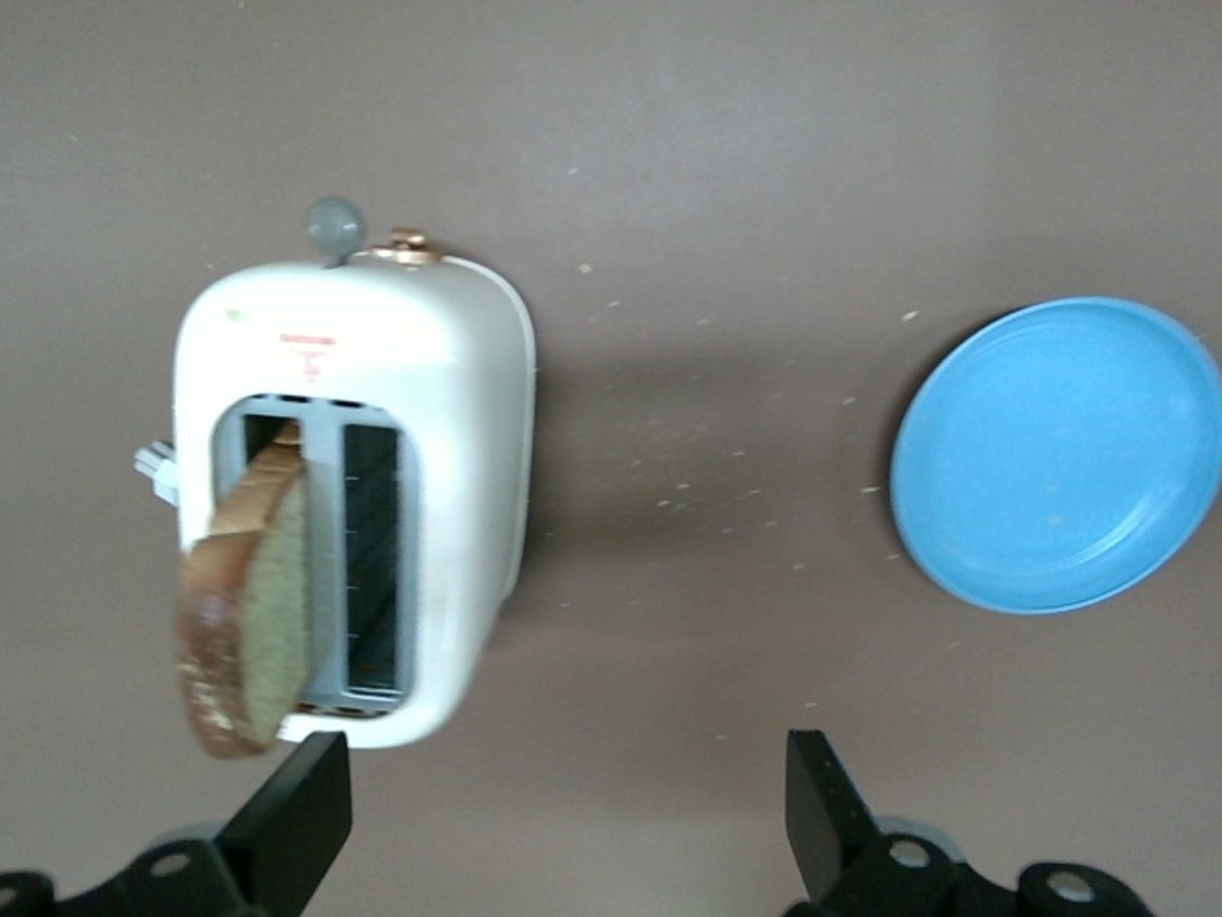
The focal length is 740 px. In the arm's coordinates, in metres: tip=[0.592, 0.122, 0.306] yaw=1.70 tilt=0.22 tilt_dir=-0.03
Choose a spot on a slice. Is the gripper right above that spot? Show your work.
Slice: pixel (243, 591)
Going straight down, the gripper lands at: (618, 412)
Offset right in the picture ≈ -0.124 m
Offset up in the picture ≈ -0.009 m
Picture right, in the arm's axes = (cos(yaw), sin(yaw)) = (cos(1.70), sin(1.70)) = (-0.129, 0.992)
Picture up, in the arm's axes = (-sin(yaw), cos(yaw)) = (-0.992, -0.129)
Move = offset right × picture right + offset up × picture up = -0.124 × (-0.129, 0.992) + (-0.009) × (-0.992, -0.129) = (0.025, -0.122) m
New position = tip + move = (0.592, 0.122) + (0.025, -0.122) = (0.617, 0.000) m
Length of the move = √(0.025² + (-0.122)²) = 0.125 m
Lined up (within 0.02 m)? 0.125 ≥ 0.02, so no
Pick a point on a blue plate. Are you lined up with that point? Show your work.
Blue plate: pixel (1058, 457)
Going straight down, the gripper lands at: (618, 412)
Offset right in the picture ≈ 0.278 m
Offset up in the picture ≈ -0.032 m
Picture right, in the arm's axes = (cos(yaw), sin(yaw)) = (cos(1.70), sin(1.70)) = (-0.129, 0.992)
Picture up, in the arm's axes = (-sin(yaw), cos(yaw)) = (-0.992, -0.129)
Move = offset right × picture right + offset up × picture up = 0.278 × (-0.129, 0.992) + (-0.032) × (-0.992, -0.129) = (-0.004, 0.280) m
New position = tip + move = (0.592, 0.122) + (-0.004, 0.280) = (0.588, 0.402) m
Length of the move = √((-0.004)² + 0.280²) = 0.280 m
Lined up (within 0.02 m)? 0.280 ≥ 0.02, so no
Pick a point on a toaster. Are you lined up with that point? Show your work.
Toaster: pixel (392, 348)
Going straight down, the gripper lands at: (618, 412)
Offset right in the picture ≈ -0.083 m
Offset up in the picture ≈ 0.066 m
Picture right, in the arm's axes = (cos(yaw), sin(yaw)) = (cos(1.70), sin(1.70)) = (-0.129, 0.992)
Picture up, in the arm's axes = (-sin(yaw), cos(yaw)) = (-0.992, -0.129)
Move = offset right × picture right + offset up × picture up = -0.083 × (-0.129, 0.992) + 0.066 × (-0.992, -0.129) = (-0.055, -0.091) m
New position = tip + move = (0.592, 0.122) + (-0.055, -0.091) = (0.537, 0.031) m
Length of the move = √((-0.055)² + (-0.091)²) = 0.106 m
Lined up (within 0.02 m)? 0.106 ≥ 0.02, so no
